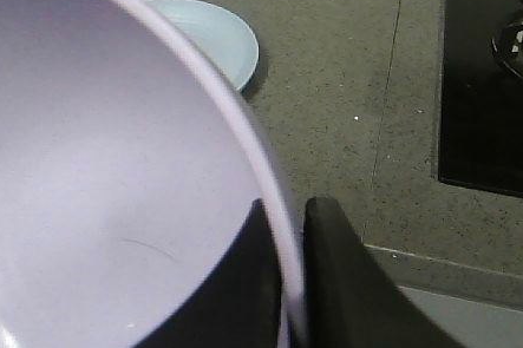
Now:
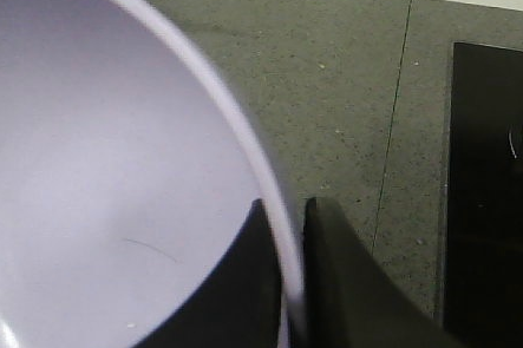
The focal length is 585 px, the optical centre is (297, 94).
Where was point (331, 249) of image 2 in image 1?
on the gripper
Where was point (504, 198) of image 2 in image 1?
[488, 83]
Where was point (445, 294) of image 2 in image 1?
[441, 145]
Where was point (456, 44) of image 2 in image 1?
out of view
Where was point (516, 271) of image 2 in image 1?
[497, 130]
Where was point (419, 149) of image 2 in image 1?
[419, 50]
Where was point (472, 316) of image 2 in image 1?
[462, 158]
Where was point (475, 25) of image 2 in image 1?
out of view
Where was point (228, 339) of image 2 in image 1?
on the gripper
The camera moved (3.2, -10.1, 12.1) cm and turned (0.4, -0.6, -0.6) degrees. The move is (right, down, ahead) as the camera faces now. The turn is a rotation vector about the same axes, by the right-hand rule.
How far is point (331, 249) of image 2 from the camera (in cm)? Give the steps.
Match in image 1: it moves with the camera, so can't triangulate
Estimated depth ≈ 9.4 cm
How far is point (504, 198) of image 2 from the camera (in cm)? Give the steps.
Match in image 1: (488, 83)
Lens distortion: small
Without the rotation = (488, 83) rotated by (-0.4, 0.6, 0.6) degrees = (495, 89)
Disparity in y = 89 - 198 = -109 px
Pixels from centre = 89 - 94 = -5 px
Depth = (focal length * move down - pixels from centre * move ahead) / disparity = (585 * (-10.1) - (-5) * 12.1) / (-109) = (-5908.5 - (-60.5)) / (-109) = -5848 / (-109) = 53.7 cm
